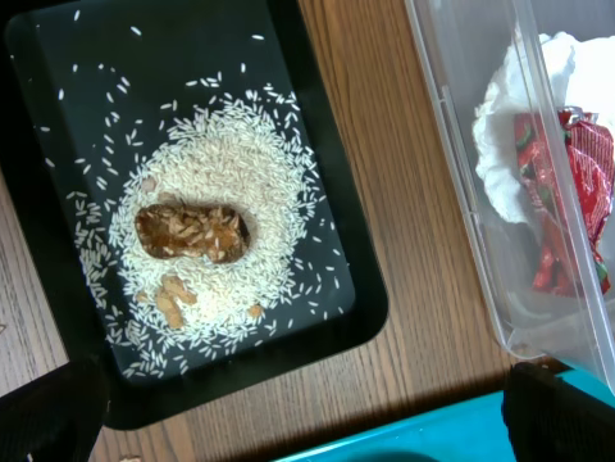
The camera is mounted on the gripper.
**Question:** In the left-right direction, how far is the red foil wrapper at <590, 140> from the fingers? Report lengths in millimeters.
**Answer:** right: 179 mm

**Question:** Work out how much the end effector should move sideways and vertically to point at the black tray at <26, 27>. Report lengths in millimeters.
**Answer:** left: 175 mm, then up: 74 mm

**Question:** Along the approach vector, what's the offset from the TCP to the black tray at <26, 27>? Report lengths in millimeters.
**Answer:** 216 mm

**Question:** How far back from the lens is the red foil wrapper at <590, 140>? Report lengths in millimeters.
**Answer:** 261 mm

